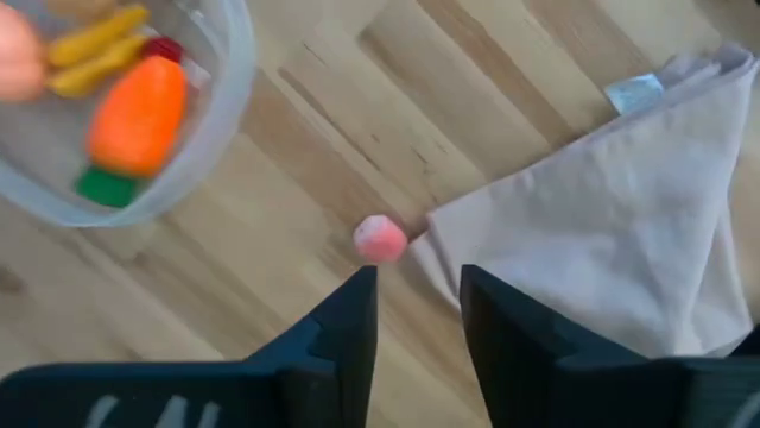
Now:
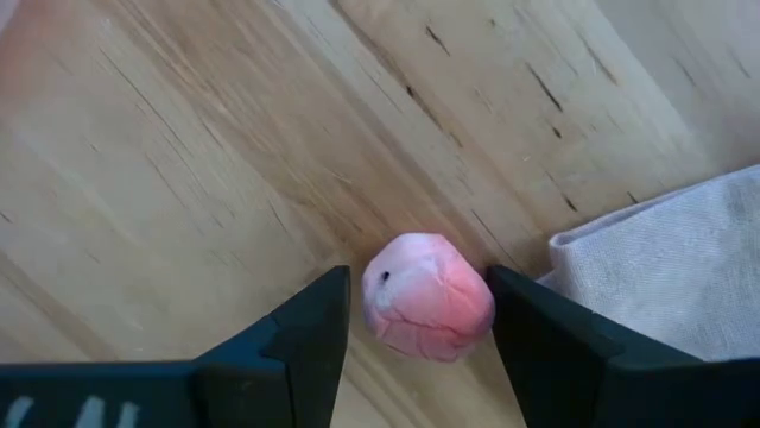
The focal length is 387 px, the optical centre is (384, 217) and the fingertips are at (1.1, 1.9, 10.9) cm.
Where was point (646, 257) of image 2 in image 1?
[463, 218]
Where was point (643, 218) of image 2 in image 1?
[461, 202]
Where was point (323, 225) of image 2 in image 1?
[335, 215]
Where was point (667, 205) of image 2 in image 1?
[469, 196]
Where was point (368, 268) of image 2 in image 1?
[355, 229]
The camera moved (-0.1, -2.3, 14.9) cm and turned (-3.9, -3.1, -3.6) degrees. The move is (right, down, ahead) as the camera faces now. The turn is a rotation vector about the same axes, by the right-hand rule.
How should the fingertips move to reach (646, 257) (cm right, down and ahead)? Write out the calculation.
Match in image 1: (463, 218)
Lens distortion: small
With the camera's turn undone = (463, 218) rotated by (3.9, 3.1, 3.6) degrees = (486, 197)
Disparity in x = 486 - 646 = -160 px
Pixels from centre = 486 - 384 = 102 px
Depth = (focal length * move right - pixels from centre * move ahead) / disparity = (387 * (-0.1) - 102 * 14.9) / (-160) = (-38.7 - 1519.8) / (-160) = -1558.5 / (-160) = 9.7 cm
Right of the camera = (x - centre x) * depth / focal length = (646 - 384) * 9.7 / 387 = 6.6 cm
Down from the camera = (y - centre y) * depth / focal length = (257 - 217) * 9.7 / 387 = 1.0 cm
Offset = (right, down, depth) - fingertips = (6.6, 1.0, 9.7) - (1.1, 1.9, 10.9) = (5.5, -0.9, -1.2) cm
Between the fingers? no
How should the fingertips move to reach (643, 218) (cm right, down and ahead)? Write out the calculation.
Match in image 1: (461, 202)
Lens distortion: small
With the camera's turn undone = (461, 202) rotated by (3.9, 3.1, 3.6) degrees = (485, 181)
Disparity in x = 485 - 643 = -158 px
Pixels from centre = 485 - 384 = 101 px
Depth = (focal length * move right - pixels from centre * move ahead) / disparity = (387 * (-0.1) - 101 * 14.9) / (-158) = (-38.7 - 1504.9) / (-158) = -1543.6 / (-158) = 9.8 cm
Right of the camera = (x - centre x) * depth / focal length = (643 - 384) * 9.8 / 387 = 6.6 cm
Down from the camera = (y - centre y) * depth / focal length = (218 - 217) * 9.8 / 387 = 0.0 cm
Offset = (right, down, depth) - fingertips = (6.6, 0.0, 9.8) - (1.1, 1.9, 10.9) = (5.5, -1.9, -1.1) cm
Between the fingers? no
